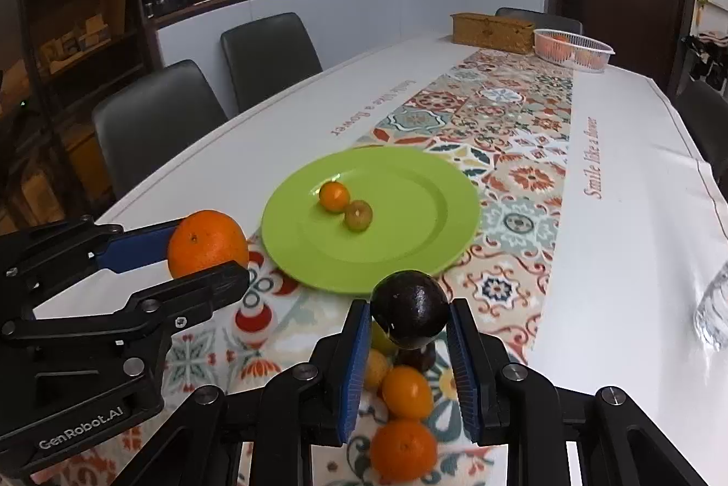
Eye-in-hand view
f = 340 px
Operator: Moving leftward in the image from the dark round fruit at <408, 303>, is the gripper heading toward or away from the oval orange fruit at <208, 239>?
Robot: toward
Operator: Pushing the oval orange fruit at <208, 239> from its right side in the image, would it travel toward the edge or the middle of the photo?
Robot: the edge
